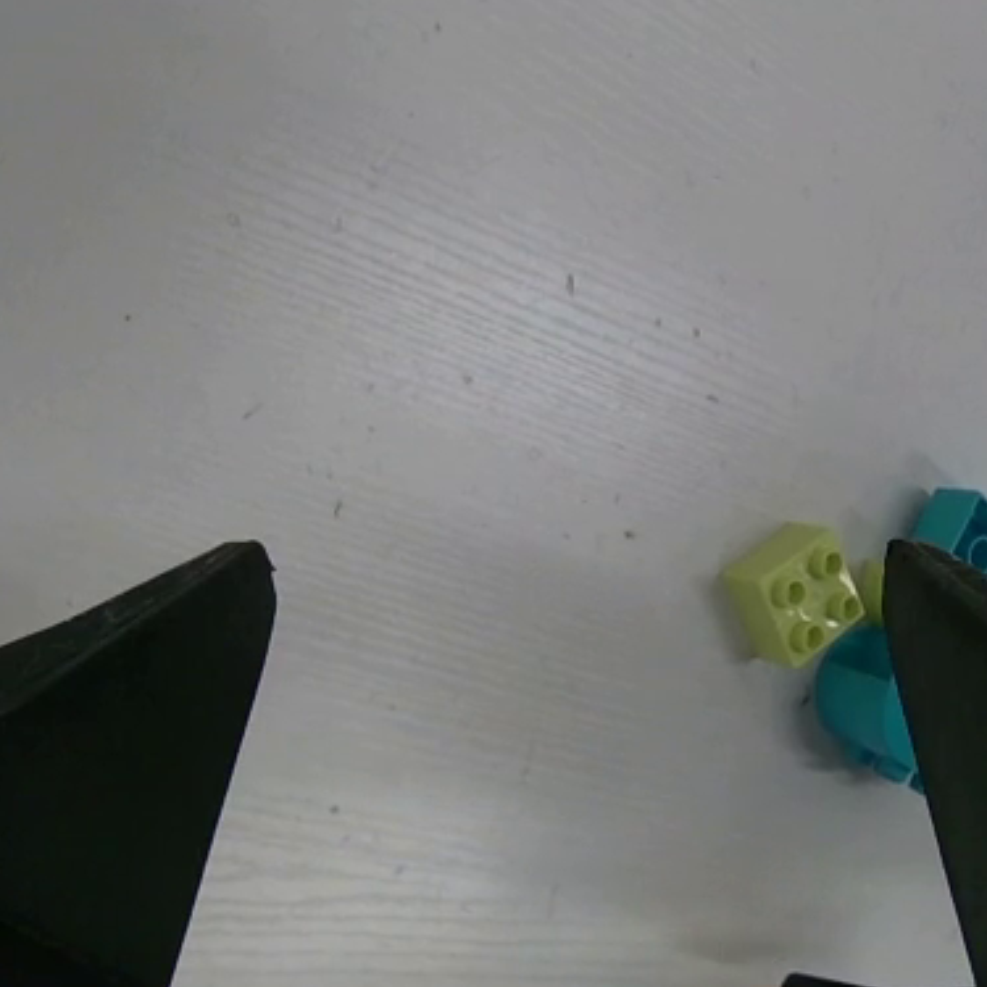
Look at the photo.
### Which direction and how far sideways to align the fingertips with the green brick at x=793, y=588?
Taken left-right from the claw, the green brick at x=793, y=588 is located 2.4 in right.

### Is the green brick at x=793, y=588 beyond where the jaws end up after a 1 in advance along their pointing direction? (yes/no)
Yes.

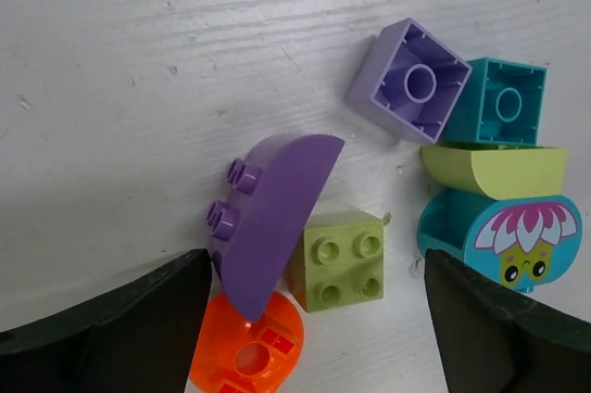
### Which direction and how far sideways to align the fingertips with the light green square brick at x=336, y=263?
Taken left-right from the claw, the light green square brick at x=336, y=263 is located 0.3 in right.

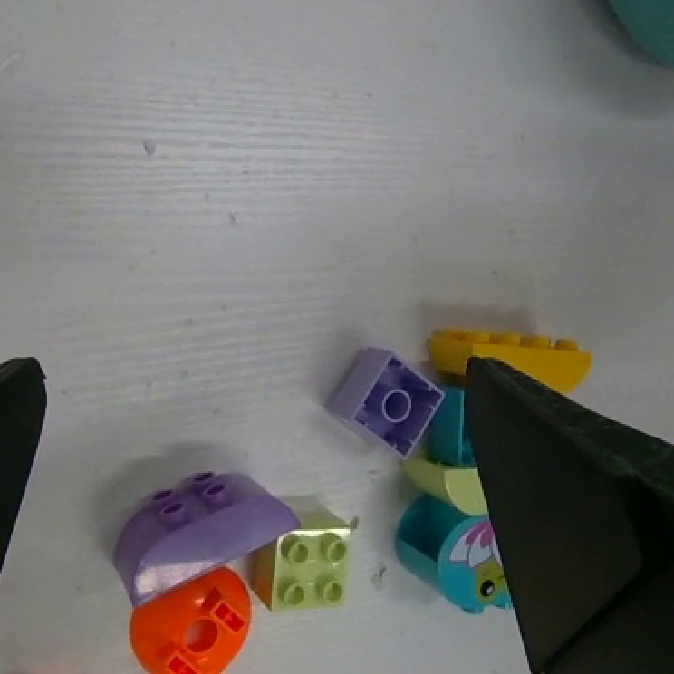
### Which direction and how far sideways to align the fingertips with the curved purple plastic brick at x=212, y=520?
Taken left-right from the claw, the curved purple plastic brick at x=212, y=520 is located 0.6 in left.

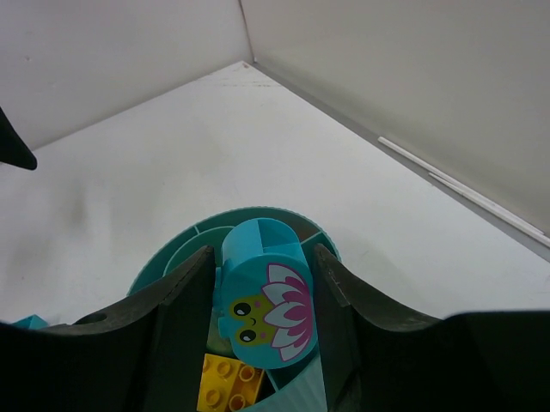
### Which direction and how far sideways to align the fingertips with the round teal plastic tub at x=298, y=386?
Taken left-right from the claw, the round teal plastic tub at x=298, y=386 is located 0.6 in right.

